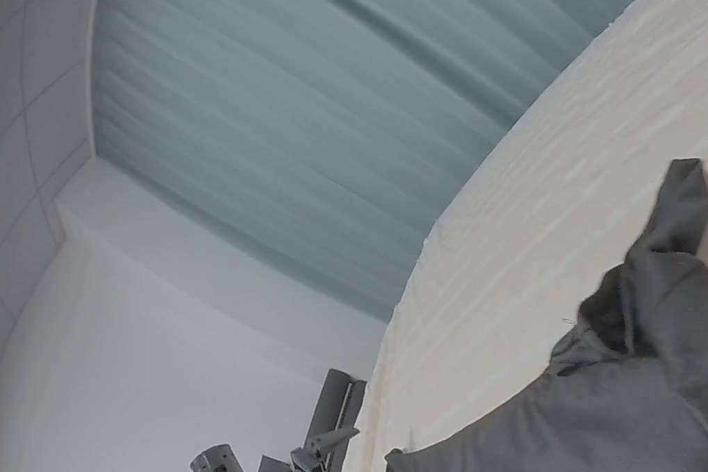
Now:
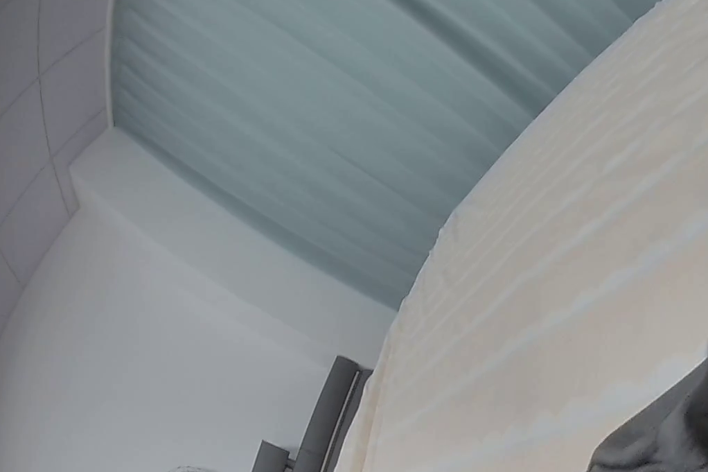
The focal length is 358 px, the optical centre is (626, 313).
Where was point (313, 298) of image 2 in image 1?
[303, 314]
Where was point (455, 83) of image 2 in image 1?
[431, 102]
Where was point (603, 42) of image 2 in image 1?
[567, 57]
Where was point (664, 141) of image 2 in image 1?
[601, 159]
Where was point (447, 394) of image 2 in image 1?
[451, 364]
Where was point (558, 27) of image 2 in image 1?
[524, 45]
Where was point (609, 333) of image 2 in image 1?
[563, 291]
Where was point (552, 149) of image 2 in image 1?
[524, 164]
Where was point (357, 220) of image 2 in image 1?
[343, 236]
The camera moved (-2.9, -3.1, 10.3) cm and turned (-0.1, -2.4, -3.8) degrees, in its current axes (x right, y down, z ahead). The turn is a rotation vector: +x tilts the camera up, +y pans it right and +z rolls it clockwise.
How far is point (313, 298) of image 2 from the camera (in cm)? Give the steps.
Match in image 1: (303, 314)
Lens distortion: too large to triangulate
Estimated depth ≈ 176.5 cm
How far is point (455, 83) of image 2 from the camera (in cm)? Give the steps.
Match in image 1: (431, 102)
Lens distortion: too large to triangulate
Estimated depth ≈ 112.0 cm
